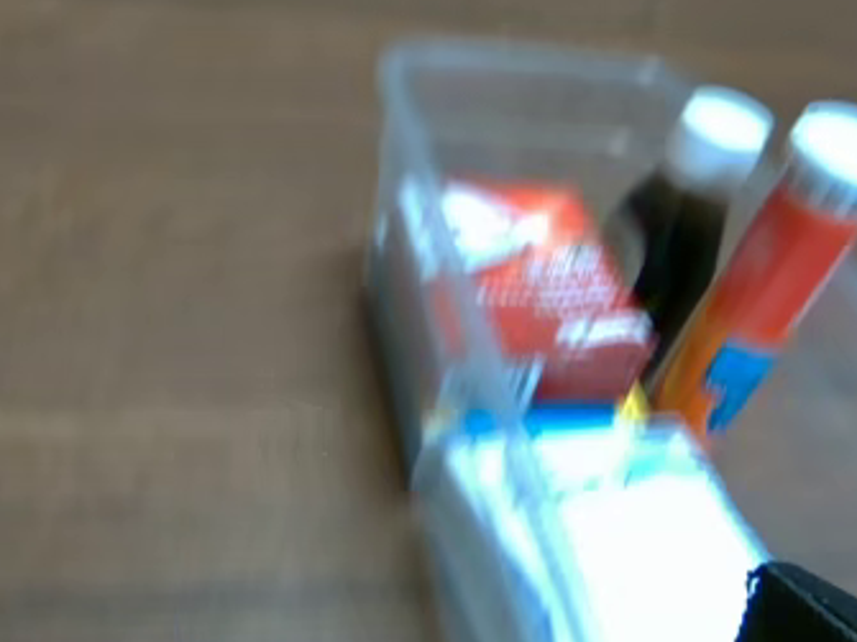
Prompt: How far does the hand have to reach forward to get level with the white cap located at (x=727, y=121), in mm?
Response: Something like 211 millimeters.

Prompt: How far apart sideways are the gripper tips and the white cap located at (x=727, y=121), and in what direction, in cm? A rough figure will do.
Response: Something like 13 centimeters to the right.

